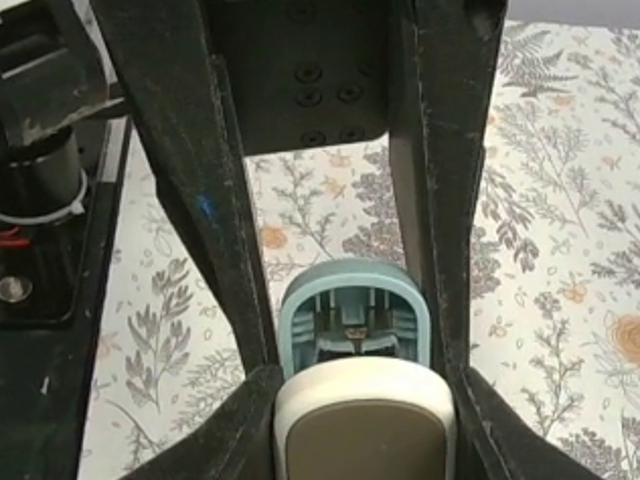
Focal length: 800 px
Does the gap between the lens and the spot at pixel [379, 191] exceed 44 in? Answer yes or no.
no
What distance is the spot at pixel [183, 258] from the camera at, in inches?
The spot at pixel [183, 258] sits about 20.2 in away.
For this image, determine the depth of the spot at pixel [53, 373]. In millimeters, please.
Estimated at 449 mm.
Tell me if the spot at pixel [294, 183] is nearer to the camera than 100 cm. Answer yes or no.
yes
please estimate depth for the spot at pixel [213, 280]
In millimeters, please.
Somewhere near 156 mm.
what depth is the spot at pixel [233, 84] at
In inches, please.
Approximately 7.3 in.
